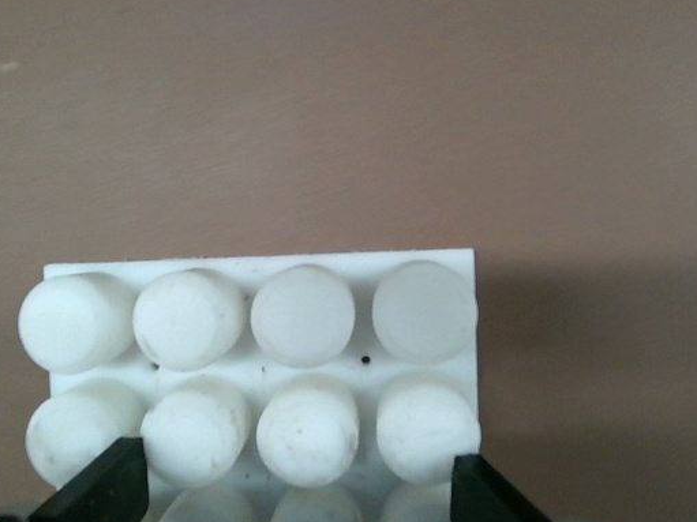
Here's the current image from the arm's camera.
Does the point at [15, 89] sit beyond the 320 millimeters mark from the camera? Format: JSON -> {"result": false}
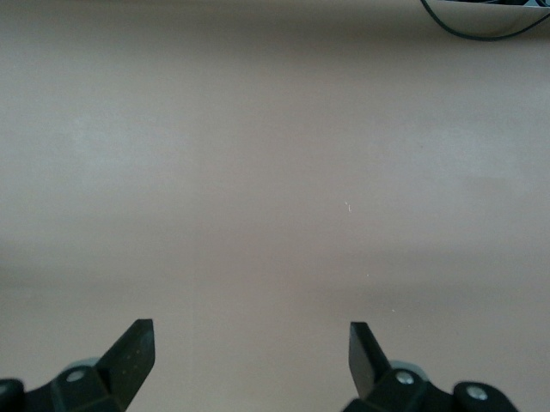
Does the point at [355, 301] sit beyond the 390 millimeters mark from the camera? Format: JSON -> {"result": true}
